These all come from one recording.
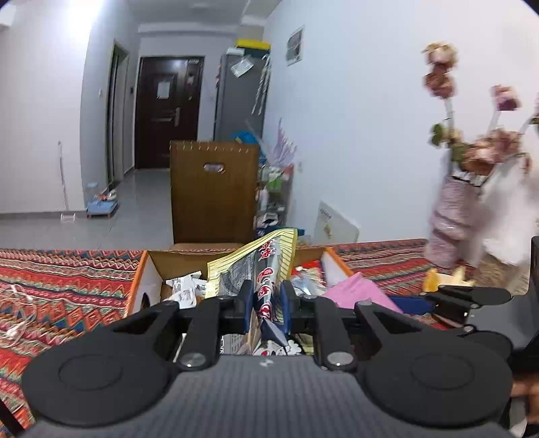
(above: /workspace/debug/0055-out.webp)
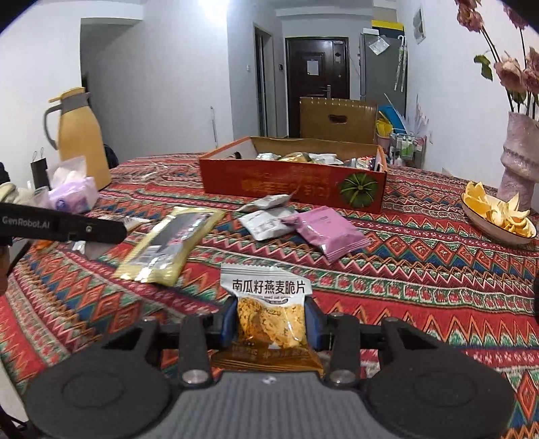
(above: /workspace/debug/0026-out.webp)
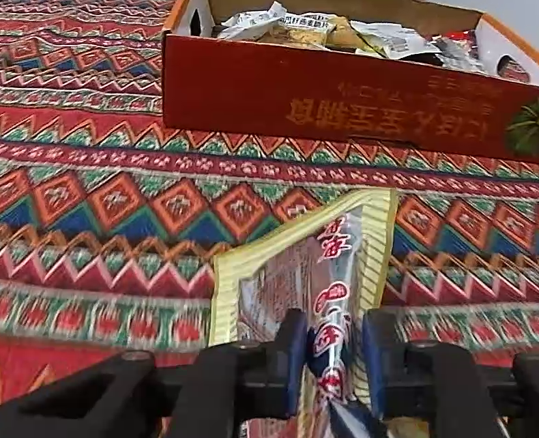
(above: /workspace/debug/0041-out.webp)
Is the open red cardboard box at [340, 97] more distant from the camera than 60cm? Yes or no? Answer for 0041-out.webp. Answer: No.
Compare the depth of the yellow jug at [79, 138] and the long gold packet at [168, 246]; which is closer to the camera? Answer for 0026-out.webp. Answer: The closer one is the long gold packet.
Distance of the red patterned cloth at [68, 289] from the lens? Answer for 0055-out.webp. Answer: Somewhere near 32.5cm.
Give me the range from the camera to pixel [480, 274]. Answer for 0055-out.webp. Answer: The depth is 44.0cm.
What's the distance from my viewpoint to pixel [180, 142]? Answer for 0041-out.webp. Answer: I'd estimate 33.1cm.
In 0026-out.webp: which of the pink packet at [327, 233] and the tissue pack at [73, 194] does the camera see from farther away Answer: I think the tissue pack.
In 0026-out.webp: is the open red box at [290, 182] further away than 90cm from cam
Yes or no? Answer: No.
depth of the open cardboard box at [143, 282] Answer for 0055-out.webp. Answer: 31.7cm or so.
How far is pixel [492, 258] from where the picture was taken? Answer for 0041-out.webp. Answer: Estimated at 27.4cm.
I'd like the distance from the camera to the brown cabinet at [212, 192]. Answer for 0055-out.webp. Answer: The camera is 103.5cm from the brown cabinet at [212, 192].
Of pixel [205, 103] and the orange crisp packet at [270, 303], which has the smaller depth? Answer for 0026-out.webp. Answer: The orange crisp packet at [270, 303] is the nearer one.
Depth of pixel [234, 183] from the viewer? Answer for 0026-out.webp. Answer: Its depth is about 42.1cm.
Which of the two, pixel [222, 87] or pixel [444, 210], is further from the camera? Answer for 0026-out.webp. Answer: The farther one is pixel [222, 87].
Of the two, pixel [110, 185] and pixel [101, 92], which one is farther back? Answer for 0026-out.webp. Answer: Pixel [101, 92] sits farther back.
